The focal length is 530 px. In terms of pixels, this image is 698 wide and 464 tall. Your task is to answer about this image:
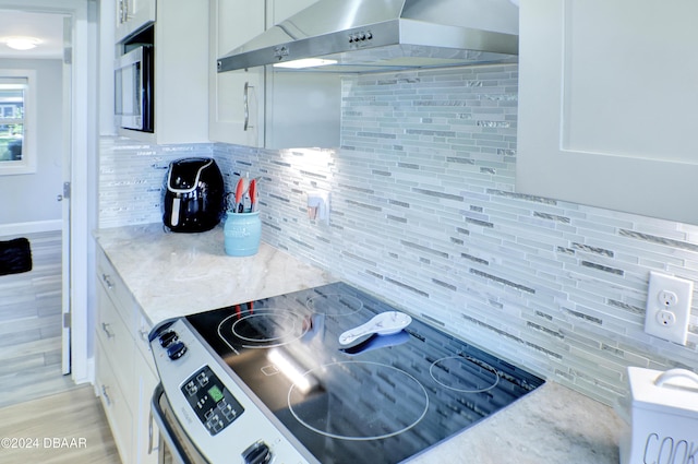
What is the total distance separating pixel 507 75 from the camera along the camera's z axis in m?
1.15

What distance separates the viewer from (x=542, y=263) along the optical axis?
114 centimetres

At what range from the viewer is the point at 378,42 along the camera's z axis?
85 centimetres

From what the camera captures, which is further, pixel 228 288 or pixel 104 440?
pixel 104 440

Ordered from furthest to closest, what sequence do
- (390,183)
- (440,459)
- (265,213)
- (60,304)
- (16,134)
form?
(16,134) → (60,304) → (265,213) → (390,183) → (440,459)

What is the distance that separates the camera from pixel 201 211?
2455 mm

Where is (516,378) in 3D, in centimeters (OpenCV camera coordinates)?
(37, 32, 116)

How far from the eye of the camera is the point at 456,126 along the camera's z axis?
130cm

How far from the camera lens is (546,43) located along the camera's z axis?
708 millimetres

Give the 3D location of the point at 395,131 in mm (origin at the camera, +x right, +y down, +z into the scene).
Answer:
(132, -286, 1500)

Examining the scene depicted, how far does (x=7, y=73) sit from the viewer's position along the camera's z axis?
247 inches

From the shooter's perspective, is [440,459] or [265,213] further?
[265,213]

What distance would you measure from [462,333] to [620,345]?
0.41 meters

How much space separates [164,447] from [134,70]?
147 cm

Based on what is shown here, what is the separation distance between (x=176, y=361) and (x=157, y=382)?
0.84 ft

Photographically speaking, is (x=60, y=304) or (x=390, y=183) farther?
(x=60, y=304)

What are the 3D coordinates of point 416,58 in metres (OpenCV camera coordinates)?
(0.14, -0.36, 1.10)

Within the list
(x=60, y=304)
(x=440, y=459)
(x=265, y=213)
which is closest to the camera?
(x=440, y=459)

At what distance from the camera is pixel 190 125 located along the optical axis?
2.01m

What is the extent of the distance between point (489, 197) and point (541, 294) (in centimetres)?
25

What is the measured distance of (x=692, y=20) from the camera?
57 cm

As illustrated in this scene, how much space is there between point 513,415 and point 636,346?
0.87ft

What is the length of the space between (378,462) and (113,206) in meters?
2.16
